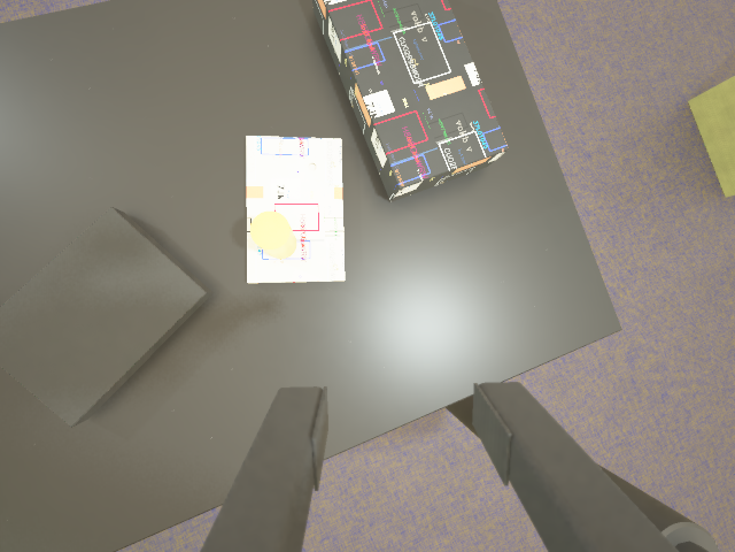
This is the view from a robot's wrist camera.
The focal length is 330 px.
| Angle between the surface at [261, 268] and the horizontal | 0 degrees |
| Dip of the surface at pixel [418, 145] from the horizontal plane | 0 degrees |
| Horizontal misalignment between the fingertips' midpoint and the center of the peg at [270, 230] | 11 centimetres |
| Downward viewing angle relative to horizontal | 82 degrees |
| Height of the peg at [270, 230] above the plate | 6 centimetres |
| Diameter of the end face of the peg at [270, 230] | 3 centimetres |
